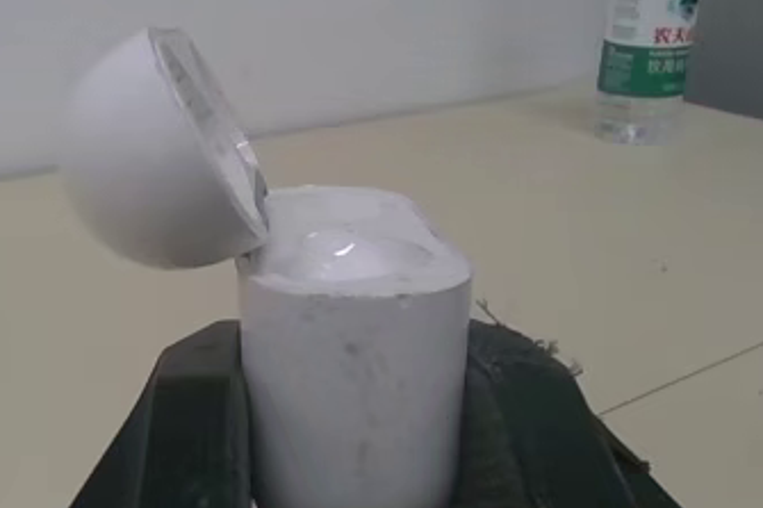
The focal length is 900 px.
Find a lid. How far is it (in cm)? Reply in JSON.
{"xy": [158, 165], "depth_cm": 7.3}
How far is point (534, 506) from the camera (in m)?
0.06
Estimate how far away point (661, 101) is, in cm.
67.7
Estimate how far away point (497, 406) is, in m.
0.07
